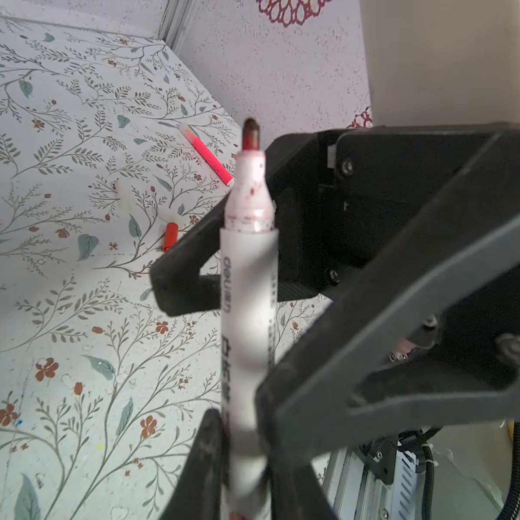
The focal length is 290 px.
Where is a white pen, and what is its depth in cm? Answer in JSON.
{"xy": [247, 288], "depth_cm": 7.6}
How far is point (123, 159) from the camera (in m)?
0.407
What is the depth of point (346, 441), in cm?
6.1
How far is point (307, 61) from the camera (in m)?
0.594
